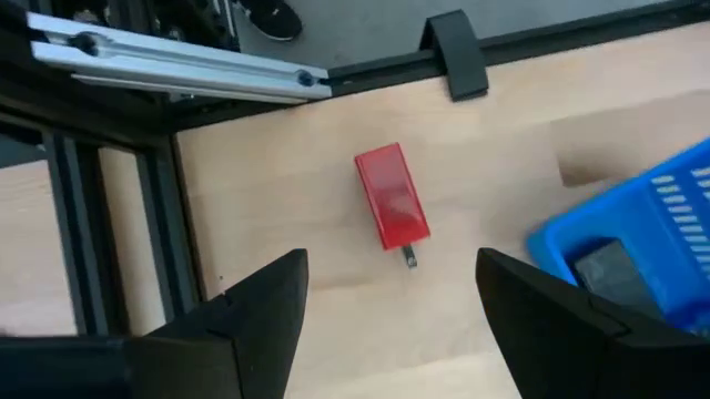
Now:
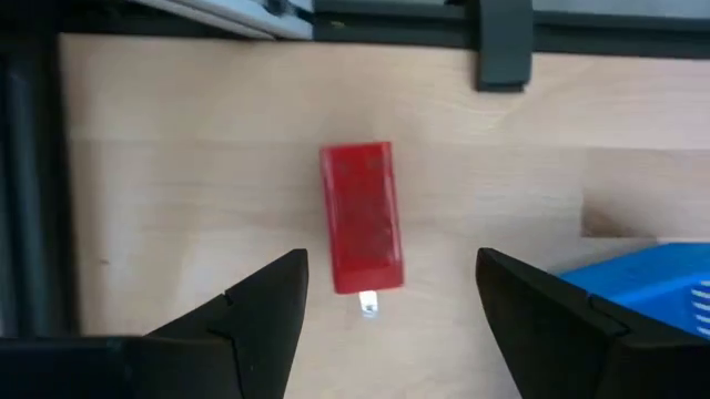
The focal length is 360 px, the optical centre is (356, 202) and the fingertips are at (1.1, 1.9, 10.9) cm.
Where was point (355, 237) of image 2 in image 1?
[388, 208]
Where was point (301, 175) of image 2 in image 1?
[345, 186]
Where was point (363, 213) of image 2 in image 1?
[391, 191]
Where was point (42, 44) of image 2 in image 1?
[168, 141]
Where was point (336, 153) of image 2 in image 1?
[363, 158]
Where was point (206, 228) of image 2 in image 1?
[287, 239]
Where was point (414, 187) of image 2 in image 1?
[426, 178]
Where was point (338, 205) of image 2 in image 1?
[374, 190]
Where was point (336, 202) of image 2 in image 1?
[372, 188]
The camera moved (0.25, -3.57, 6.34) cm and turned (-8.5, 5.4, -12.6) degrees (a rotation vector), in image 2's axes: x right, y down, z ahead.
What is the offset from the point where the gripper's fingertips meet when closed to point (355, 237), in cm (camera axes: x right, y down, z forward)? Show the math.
Same point in image 1: (388, 208)
Lens distortion: small
With the camera's turn undone = (388, 208) rotated by (8.5, -5.4, 12.6) degrees = (358, 158)
Shift in y = 158 - 237 = -79 px
Pixels from centre = 158 - 202 = -44 px
Depth = (focal length * move down - pixels from centre * move ahead) / shift = (360 * (-3.57) - (-44) * 6.34) / (-79) = (-1285.2 - (-278.96)) / (-79) = -1006.24 / (-79) = 12.7 cm
Right of the camera = (x - centre x) * depth / focal length = (355 - 356) * 12.7 / 360 = 0.0 cm
Down from the camera = (y - centre y) * depth / focal length = (237 - 202) * 12.7 / 360 = 1.2 cm
From the fingertips = (right, down, depth) - fingertips = (0.0, 1.2, 12.7) - (1.1, 1.9, 10.9) = (-1.1, -0.7, 1.8) cm
Between the fingers? no
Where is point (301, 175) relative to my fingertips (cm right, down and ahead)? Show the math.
Same point in image 1: (345, 186)
Lens distortion: small
With the camera's turn undone = (345, 186) rotated by (8.5, -5.4, 12.6) degrees = (320, 126)
Shift in y = 126 - 175 = -49 px
Pixels from centre = 126 - 202 = -76 px
Depth = (focal length * move down - pixels from centre * move ahead) / shift = (360 * (-3.57) - (-76) * 6.34) / (-49) = (-1285.2 - (-481.84)) / (-49) = -803.36 / (-49) = 16.4 cm
Right of the camera = (x - centre x) * depth / focal length = (301 - 356) * 16.4 / 360 = -2.5 cm
Down from the camera = (y - centre y) * depth / focal length = (175 - 202) * 16.4 / 360 = -1.2 cm
From the fingertips = (right, down, depth) - fingertips = (-2.5, -1.2, 16.4) - (1.1, 1.9, 10.9) = (-3.6, -3.1, 5.5) cm
Between the fingers? no
